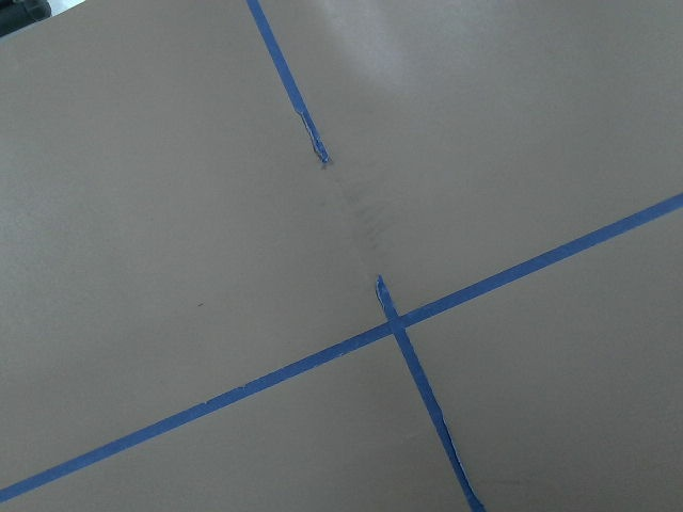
Give me the difference in range between the spot at pixel (323, 82) and the spot at pixel (476, 468), the first being farther.
1) 0.062 m 2) 0.104 m 3) 0.290 m 4) 0.173 m
1
What's the camera depth reading for the spot at pixel (519, 346)?
1) 0.266 m 2) 0.382 m
2
Please report the distance between the lens and the spot at pixel (596, 34).
1) 0.412 m 2) 1.645 m 3) 0.823 m
1
Guess how far the spot at pixel (128, 107) is from the lens.
1) 0.306 m 2) 0.455 m
2
